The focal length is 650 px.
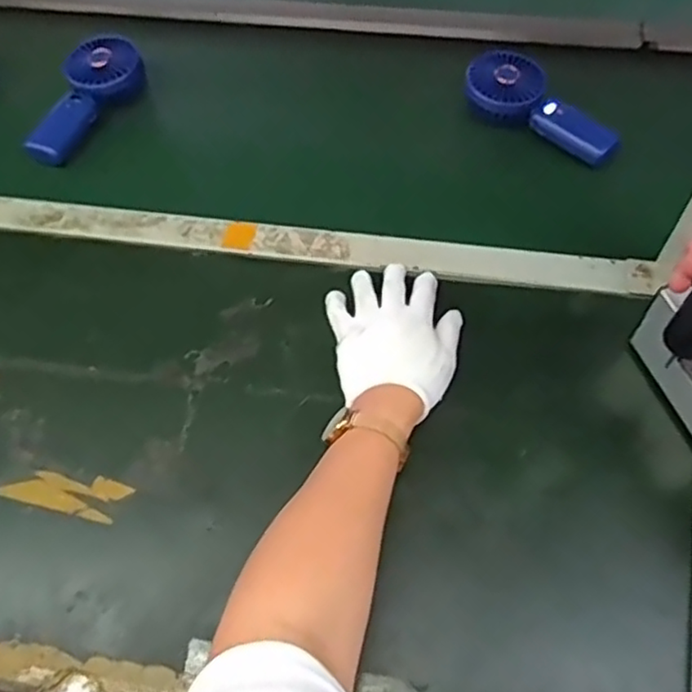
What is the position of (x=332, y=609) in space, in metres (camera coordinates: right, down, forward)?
(-0.008, 0.152, 0.376)

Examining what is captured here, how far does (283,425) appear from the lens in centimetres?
54.7

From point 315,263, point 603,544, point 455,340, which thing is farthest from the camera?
point 315,263

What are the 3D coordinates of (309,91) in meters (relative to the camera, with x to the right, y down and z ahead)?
(-0.044, -0.306, 0.785)

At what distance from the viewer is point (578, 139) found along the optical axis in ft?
2.267

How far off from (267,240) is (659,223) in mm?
421

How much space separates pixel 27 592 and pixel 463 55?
72.9 centimetres

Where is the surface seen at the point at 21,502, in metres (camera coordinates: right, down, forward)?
(-0.255, 0.123, 0.513)

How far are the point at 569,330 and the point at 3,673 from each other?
1.685 ft

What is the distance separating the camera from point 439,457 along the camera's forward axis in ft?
1.697

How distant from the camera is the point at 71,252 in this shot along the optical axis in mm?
638

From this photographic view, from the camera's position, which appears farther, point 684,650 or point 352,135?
point 352,135

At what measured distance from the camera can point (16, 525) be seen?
0.506m

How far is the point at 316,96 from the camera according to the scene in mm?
784

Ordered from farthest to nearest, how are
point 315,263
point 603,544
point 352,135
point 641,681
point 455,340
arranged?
point 352,135 > point 315,263 > point 455,340 > point 603,544 > point 641,681

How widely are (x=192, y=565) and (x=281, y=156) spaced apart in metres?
0.488

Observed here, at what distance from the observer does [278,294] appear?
2.004 ft

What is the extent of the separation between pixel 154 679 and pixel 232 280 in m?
0.339

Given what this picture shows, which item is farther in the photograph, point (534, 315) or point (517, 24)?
point (517, 24)

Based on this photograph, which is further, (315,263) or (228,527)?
(315,263)

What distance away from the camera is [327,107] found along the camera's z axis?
0.781 m

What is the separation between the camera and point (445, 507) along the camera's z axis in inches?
19.60

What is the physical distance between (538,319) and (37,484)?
44.4 centimetres
